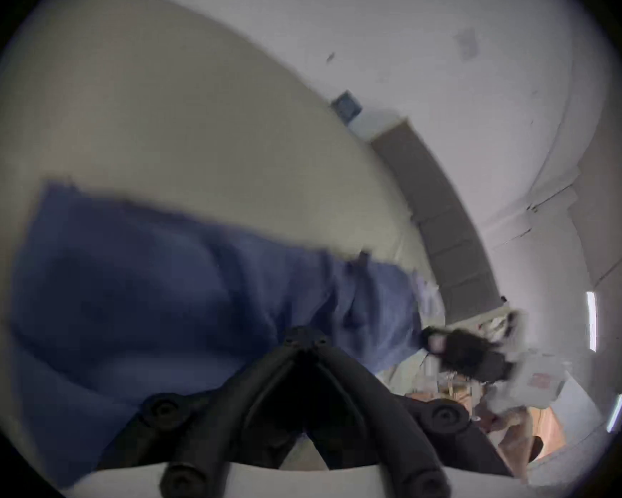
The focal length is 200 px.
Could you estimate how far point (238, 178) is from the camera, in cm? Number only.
17.2
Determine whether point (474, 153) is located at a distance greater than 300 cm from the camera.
no
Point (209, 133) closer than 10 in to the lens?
yes
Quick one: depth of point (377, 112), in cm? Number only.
100.4
